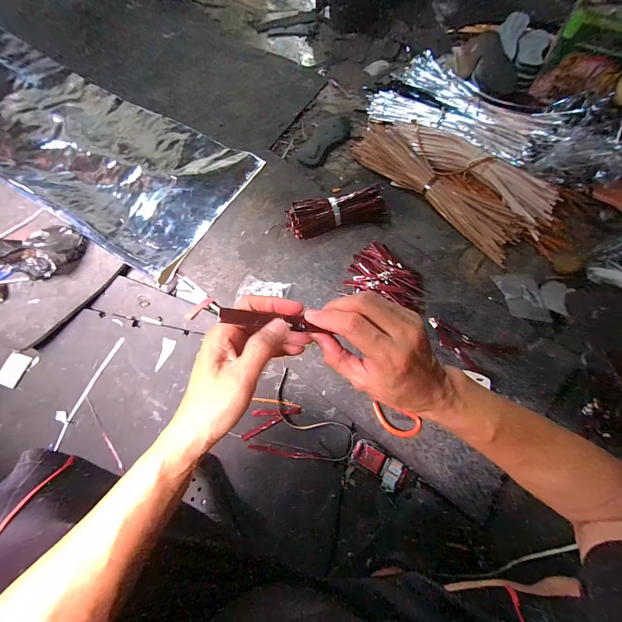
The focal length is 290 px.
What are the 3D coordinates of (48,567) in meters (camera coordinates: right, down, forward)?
(-0.193, 0.188, 0.213)

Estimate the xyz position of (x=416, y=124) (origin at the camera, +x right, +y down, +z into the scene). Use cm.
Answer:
(31.4, -55.3, 86.2)

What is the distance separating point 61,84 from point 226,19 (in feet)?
2.218

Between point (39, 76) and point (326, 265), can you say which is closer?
point (326, 265)

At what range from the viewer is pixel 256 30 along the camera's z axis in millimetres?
1173

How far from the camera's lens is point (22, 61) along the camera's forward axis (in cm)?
104.1

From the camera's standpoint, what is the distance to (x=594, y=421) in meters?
0.618

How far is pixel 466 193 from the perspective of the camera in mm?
810

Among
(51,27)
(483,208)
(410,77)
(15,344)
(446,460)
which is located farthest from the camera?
(51,27)

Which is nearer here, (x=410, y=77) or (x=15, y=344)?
(x=15, y=344)

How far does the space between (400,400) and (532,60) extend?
49.43 inches

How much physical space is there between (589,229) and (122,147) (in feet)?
4.728

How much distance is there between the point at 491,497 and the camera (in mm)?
569

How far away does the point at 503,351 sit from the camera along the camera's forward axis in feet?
2.117

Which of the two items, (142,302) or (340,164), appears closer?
(142,302)

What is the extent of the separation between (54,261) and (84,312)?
0.530ft

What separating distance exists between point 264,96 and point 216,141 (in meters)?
0.257

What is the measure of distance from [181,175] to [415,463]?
3.188 feet

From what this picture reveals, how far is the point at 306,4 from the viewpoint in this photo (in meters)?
1.209

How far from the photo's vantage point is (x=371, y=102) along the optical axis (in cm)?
96.4

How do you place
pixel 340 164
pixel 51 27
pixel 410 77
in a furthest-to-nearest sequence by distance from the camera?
pixel 51 27
pixel 410 77
pixel 340 164

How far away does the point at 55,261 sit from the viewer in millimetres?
744

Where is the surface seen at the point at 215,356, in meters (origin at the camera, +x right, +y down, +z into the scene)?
(-0.078, 0.038, 0.238)
